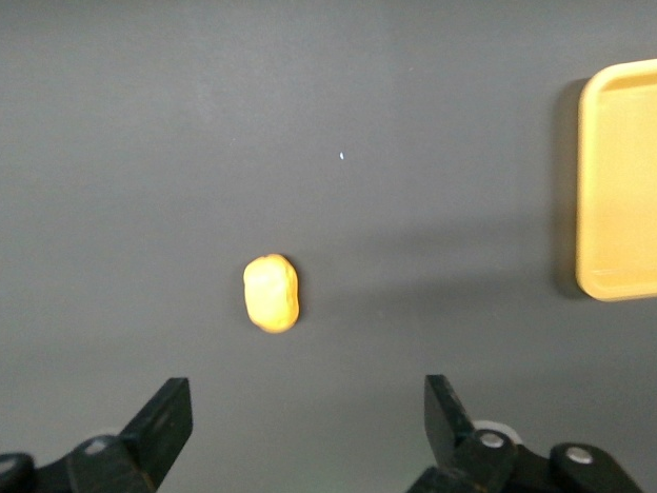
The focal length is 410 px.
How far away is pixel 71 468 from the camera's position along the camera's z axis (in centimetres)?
9.9

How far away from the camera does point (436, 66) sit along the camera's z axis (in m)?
0.444

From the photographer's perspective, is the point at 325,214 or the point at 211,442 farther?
the point at 211,442

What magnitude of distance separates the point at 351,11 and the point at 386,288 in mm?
315

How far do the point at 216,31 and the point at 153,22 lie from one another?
6.9 cm

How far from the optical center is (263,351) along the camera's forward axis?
532 millimetres

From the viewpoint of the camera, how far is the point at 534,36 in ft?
1.422

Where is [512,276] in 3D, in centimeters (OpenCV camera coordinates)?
(22.7, 3.7, 49.8)

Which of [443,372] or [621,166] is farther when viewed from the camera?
[443,372]

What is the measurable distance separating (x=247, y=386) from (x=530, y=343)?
37.4cm

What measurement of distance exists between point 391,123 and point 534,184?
183 millimetres

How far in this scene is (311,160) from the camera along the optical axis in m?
0.472

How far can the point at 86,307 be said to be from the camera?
52.3 cm

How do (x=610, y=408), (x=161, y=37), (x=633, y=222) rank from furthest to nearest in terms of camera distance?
(x=610, y=408), (x=633, y=222), (x=161, y=37)

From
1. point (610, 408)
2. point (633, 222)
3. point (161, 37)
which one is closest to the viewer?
point (161, 37)

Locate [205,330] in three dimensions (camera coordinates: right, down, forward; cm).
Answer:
(-15.8, 10.8, 52.7)

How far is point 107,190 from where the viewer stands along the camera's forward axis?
486mm

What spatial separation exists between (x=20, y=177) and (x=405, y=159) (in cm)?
45.4

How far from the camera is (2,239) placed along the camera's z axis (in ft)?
1.654

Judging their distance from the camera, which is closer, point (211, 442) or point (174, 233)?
point (174, 233)

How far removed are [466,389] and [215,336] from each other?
1.112 feet

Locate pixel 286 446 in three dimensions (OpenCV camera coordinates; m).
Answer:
(-0.058, 0.278, 0.565)

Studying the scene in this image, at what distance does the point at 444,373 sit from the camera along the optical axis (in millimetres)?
532
